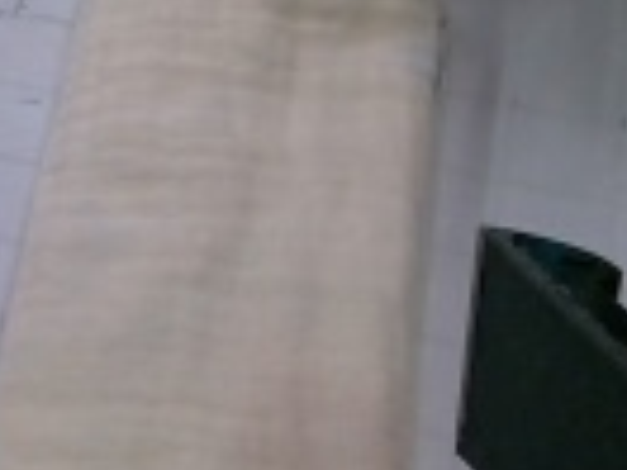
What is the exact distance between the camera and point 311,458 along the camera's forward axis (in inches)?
8.06

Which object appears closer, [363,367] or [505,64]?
[363,367]

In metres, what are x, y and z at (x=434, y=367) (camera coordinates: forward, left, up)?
(0.216, -0.023, -0.027)

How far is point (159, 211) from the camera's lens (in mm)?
226

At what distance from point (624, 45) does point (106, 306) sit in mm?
134

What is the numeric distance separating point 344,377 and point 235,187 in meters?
0.049

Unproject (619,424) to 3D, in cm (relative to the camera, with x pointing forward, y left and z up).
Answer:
(8.1, -2.2, -1.4)

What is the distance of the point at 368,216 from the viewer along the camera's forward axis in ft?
0.753

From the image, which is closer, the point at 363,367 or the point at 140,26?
the point at 363,367

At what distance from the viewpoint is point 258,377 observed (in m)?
0.211

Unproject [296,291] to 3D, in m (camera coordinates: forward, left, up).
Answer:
(0.220, 0.004, -0.012)

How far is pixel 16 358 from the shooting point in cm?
20.8

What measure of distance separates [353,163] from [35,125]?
0.073 m

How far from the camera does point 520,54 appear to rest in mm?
252

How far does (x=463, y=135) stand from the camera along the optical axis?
0.241m

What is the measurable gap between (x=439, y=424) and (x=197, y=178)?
0.242 feet

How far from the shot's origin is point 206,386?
0.209 metres

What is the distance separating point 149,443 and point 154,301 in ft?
0.101

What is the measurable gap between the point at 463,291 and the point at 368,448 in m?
0.040

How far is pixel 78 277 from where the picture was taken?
0.712 feet
